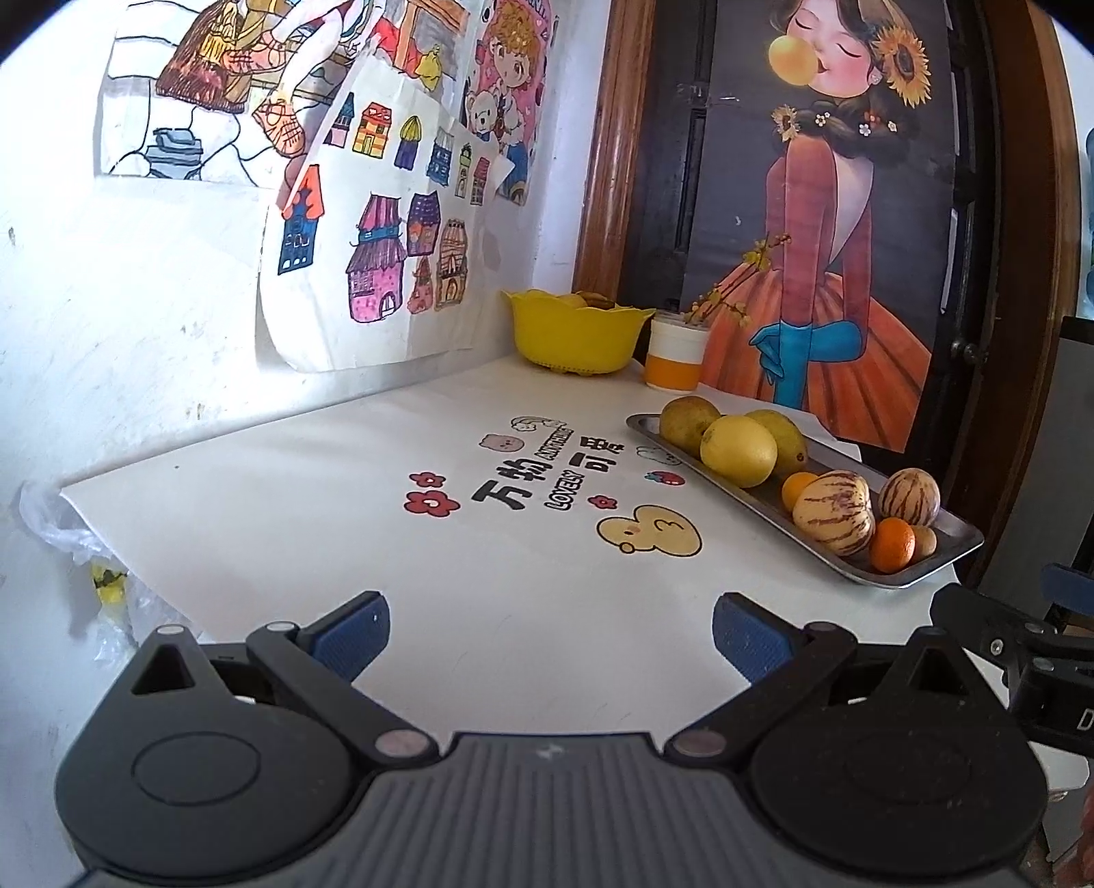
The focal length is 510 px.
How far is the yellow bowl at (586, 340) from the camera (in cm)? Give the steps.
True size ≈ 16.3 cm
Edges: (514, 325), (634, 345)
Size in pixels = √((634 − 514)² + (345 − 325)²) = 122 px
Distance from the camera = focal length × true size / size in pixels = 510 × 16.3 / 122 = 68.1 cm
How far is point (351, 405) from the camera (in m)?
0.38
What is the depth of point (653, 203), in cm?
88.8
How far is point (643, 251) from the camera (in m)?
0.93
